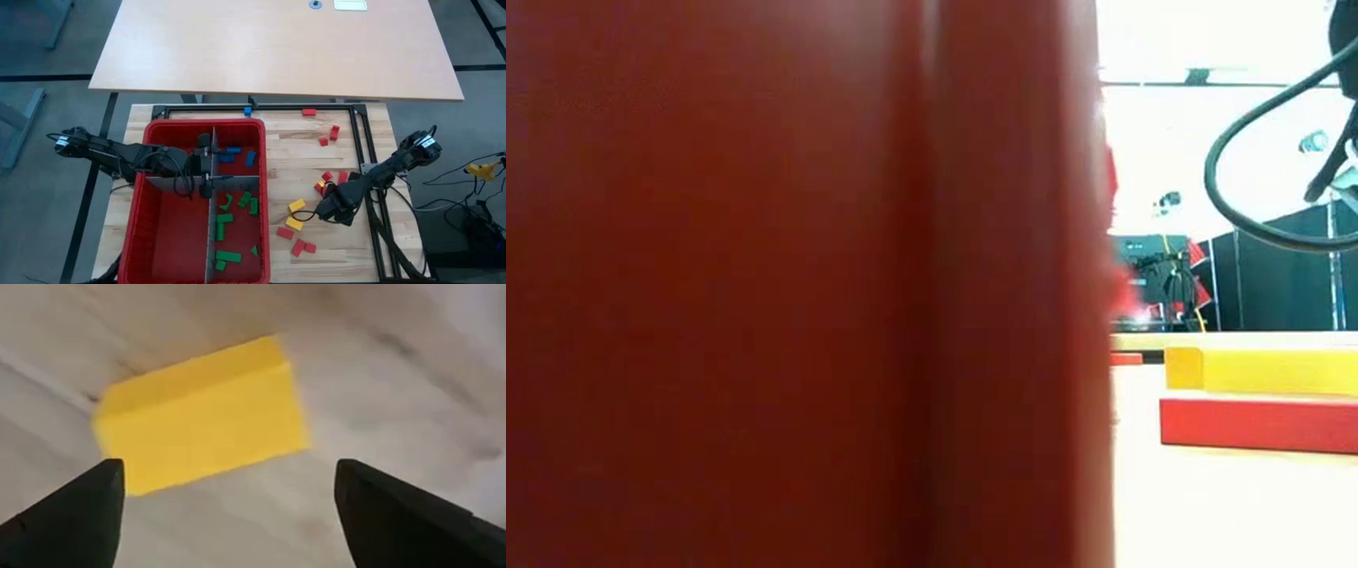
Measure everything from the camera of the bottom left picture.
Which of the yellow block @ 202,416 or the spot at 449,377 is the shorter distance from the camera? the yellow block @ 202,416
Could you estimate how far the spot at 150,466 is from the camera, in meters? about 0.146 m
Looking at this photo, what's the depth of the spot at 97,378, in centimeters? about 15.5 cm
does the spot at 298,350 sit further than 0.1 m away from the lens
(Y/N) Y
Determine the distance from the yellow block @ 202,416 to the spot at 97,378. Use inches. about 1.7 in
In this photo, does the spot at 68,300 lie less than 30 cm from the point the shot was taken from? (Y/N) Y
